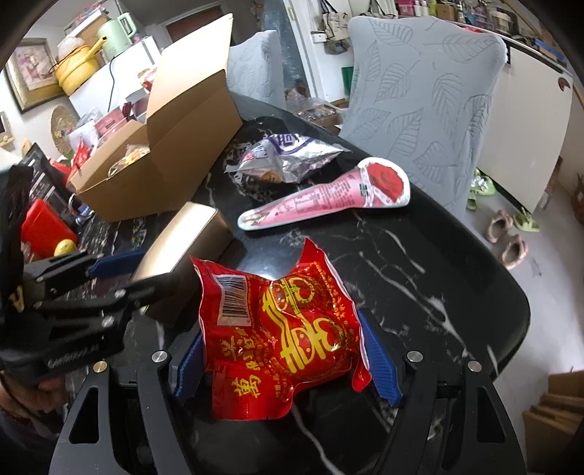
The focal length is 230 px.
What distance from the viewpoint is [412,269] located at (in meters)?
0.14

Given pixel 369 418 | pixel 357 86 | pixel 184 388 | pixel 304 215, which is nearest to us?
pixel 184 388

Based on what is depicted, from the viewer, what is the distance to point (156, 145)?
19.3 centimetres

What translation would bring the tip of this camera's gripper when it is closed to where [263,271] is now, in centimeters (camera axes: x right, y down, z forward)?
(-2.0, -2.0, 4.2)

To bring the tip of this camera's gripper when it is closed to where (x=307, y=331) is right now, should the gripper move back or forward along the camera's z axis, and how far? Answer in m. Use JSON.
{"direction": "back", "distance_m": 0.029}

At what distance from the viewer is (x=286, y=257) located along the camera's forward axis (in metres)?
0.17

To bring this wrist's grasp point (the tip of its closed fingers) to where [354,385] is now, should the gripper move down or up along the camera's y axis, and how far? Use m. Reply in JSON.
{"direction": "down", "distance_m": 0.035}

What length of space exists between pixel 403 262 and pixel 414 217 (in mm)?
47

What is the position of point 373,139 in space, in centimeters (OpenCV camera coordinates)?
(22.5, -28.8, 50.6)

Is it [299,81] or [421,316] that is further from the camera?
[299,81]

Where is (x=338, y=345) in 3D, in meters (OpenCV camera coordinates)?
(0.023, 0.044, 0.096)

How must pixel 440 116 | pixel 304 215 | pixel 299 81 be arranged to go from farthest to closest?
1. pixel 299 81
2. pixel 440 116
3. pixel 304 215

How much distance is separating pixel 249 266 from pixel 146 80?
1.913 feet

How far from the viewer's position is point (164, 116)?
187mm

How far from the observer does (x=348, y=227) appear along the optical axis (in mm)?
175

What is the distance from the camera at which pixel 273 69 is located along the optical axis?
1.634 ft

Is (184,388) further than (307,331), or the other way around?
(307,331)

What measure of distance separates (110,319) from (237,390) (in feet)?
0.24

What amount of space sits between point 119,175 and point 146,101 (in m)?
0.50

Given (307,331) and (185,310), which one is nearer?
(307,331)

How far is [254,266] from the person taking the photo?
0.18 meters

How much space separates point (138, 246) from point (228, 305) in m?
0.21

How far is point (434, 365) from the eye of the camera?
62mm

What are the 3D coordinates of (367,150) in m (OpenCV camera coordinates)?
(0.214, -0.266, 0.534)

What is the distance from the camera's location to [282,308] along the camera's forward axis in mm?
112

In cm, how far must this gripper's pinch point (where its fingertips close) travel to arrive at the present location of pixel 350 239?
7.5

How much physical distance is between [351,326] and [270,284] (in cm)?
5.0
